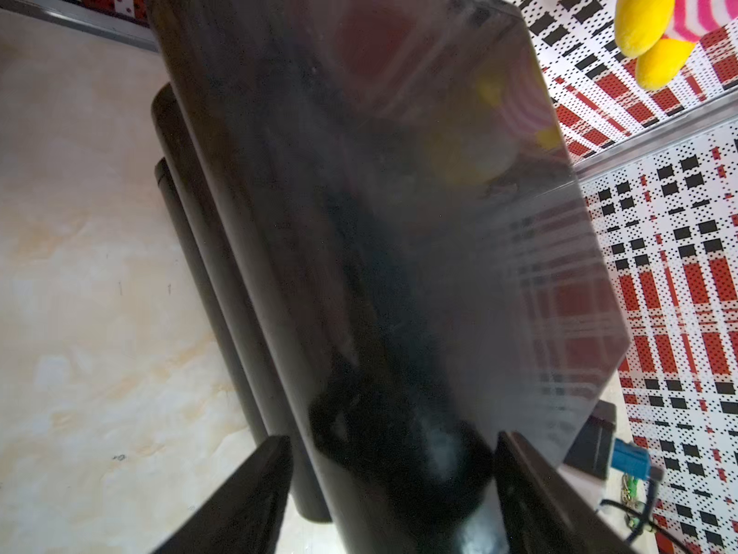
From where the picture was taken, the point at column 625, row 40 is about 20.7 cm away.
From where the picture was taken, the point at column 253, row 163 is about 9.7 cm away.
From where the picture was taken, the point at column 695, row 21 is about 19.9 cm away.
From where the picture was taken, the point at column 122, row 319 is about 20.3 cm away.
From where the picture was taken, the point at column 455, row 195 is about 12.5 cm away.
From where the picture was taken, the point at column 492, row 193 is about 13.8 cm away.
